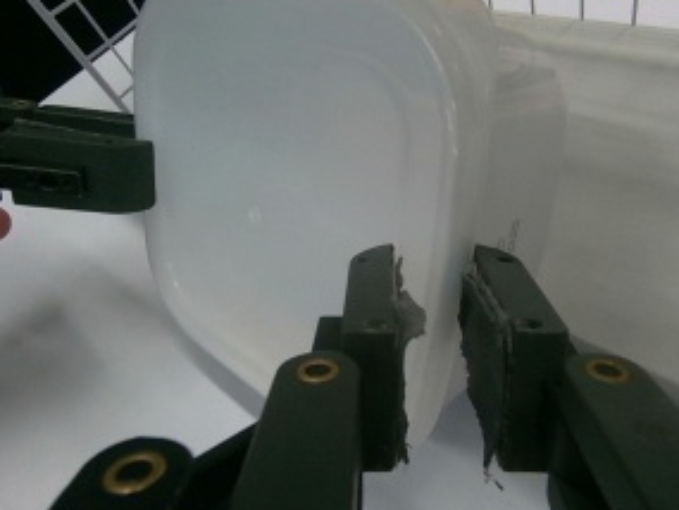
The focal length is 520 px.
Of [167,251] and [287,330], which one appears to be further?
[167,251]

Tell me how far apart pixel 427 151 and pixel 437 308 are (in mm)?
30

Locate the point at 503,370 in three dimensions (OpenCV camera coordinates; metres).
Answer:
(0.024, 0.017, 0.072)

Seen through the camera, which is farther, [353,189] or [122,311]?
[122,311]

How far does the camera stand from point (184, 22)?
0.15 m

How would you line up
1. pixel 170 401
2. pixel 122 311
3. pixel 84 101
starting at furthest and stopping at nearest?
pixel 84 101
pixel 122 311
pixel 170 401

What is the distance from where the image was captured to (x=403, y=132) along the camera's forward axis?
9.8cm

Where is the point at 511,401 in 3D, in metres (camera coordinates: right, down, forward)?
(0.025, 0.021, 0.072)

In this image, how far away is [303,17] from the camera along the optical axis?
113 mm

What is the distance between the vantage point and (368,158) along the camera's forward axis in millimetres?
109

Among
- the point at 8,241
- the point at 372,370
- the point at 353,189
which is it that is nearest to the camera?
the point at 372,370

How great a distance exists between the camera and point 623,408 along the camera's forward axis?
5.8 cm

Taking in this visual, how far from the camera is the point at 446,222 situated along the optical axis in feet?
0.31

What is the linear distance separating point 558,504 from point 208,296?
14.1 centimetres

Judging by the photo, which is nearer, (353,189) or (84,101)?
(353,189)

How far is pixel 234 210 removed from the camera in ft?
0.55

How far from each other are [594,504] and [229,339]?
0.461ft

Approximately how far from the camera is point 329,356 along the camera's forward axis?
2.79 inches

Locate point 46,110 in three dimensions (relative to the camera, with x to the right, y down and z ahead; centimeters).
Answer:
(-10.1, -5.0, 18.9)

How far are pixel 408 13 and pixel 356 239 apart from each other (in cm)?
5.0

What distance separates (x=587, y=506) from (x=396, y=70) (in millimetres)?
77

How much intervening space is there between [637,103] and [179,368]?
21.5cm

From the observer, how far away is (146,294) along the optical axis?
258mm
